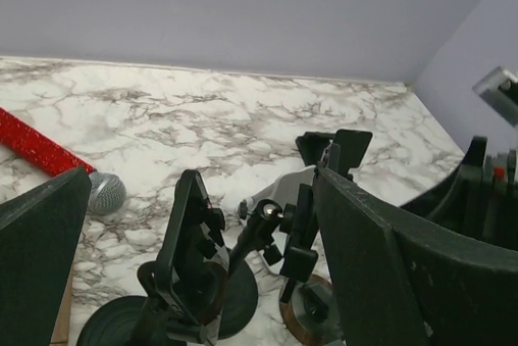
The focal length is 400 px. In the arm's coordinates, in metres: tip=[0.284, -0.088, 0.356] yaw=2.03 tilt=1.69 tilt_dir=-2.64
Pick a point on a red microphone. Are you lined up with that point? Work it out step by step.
Red microphone: pixel (31, 149)
Going straight down, the gripper lands at: (160, 268)
Gap right in the image ≈ -0.146 m
Gap up in the image ≈ 0.256 m
Image right, in the arm's axes = (cos(yaw), sin(yaw)) = (cos(2.03), sin(2.03)) = (-0.443, 0.896)
Image up, in the arm's axes = (-sin(yaw), cos(yaw)) = (-0.896, -0.443)
Move = gap right × image right + gap up × image up = -0.146 × (-0.443, 0.896) + 0.256 × (-0.896, -0.443) = (-0.165, -0.244) m
New position = tip + move = (0.284, -0.088) + (-0.165, -0.244) = (0.119, -0.332) m
Length of the move = √((-0.165)² + (-0.244)²) = 0.295 m
Lined up (within 0.02 m)? 0.295 ≥ 0.02, so no
